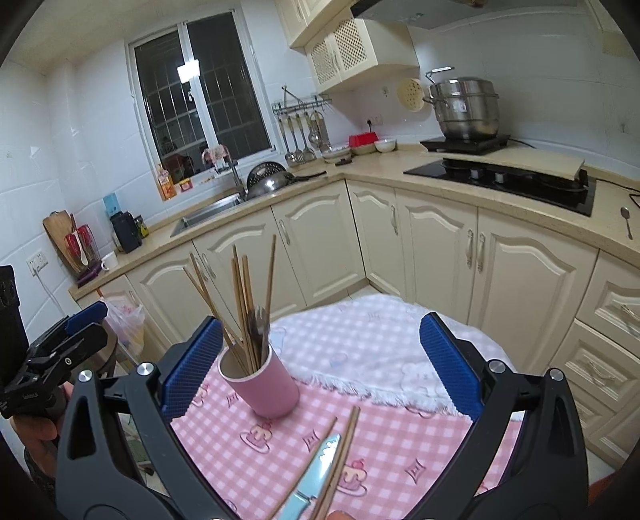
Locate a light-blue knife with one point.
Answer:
(316, 471)

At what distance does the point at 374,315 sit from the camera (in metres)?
0.440

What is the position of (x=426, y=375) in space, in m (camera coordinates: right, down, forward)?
(0.149, 0.185, 0.298)

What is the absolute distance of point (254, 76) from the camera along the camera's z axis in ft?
4.747

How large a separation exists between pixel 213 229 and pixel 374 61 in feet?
3.849

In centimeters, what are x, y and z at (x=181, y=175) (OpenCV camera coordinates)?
(-100.2, -50.3, 151.2)

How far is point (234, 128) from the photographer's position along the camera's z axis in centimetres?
156.1

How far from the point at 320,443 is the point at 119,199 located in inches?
70.03

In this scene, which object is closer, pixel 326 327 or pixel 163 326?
pixel 326 327

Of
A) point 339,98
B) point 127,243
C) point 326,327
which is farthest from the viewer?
point 339,98

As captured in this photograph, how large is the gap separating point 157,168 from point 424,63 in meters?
1.814

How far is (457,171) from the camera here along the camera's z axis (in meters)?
0.841

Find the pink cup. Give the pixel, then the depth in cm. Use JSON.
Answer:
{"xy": [260, 384], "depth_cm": 26.4}

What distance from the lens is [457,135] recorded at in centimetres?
79.4

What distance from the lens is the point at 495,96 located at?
63.2cm

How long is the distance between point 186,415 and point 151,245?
1082 millimetres

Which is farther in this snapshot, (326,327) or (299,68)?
(299,68)

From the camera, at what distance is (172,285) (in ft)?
3.568

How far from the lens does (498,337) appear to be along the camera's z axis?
0.690 meters
